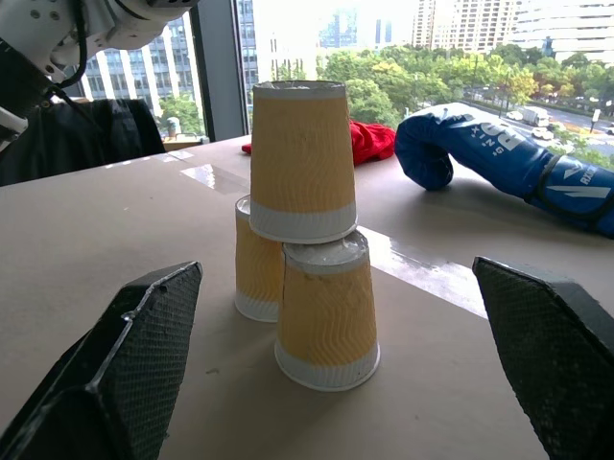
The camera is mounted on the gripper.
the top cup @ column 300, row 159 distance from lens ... 187 millimeters
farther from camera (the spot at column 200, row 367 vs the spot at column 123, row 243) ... the spot at column 123, row 243
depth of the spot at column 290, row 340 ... 223 millimeters
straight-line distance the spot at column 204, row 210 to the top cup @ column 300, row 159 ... 317 millimeters
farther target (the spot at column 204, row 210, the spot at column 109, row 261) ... the spot at column 204, row 210
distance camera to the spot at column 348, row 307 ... 202 millimeters
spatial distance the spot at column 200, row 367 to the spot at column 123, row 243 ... 218 millimeters
